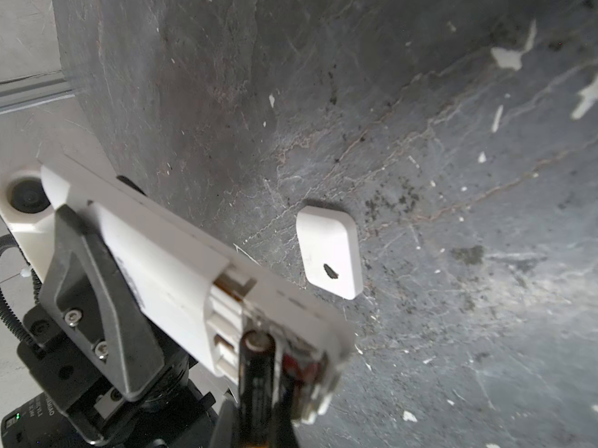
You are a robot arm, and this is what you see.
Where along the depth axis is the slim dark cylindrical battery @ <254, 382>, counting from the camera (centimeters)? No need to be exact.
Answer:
It's about 7 cm away.
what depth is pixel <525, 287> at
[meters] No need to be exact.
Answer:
That's 0.13 m.
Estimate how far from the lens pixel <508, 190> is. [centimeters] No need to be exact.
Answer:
Looks like 12 cm.
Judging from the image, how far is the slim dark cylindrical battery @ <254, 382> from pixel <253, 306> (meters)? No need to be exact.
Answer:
Estimated: 0.02 m.
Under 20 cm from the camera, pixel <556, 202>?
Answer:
Yes.
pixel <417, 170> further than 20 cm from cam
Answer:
No.
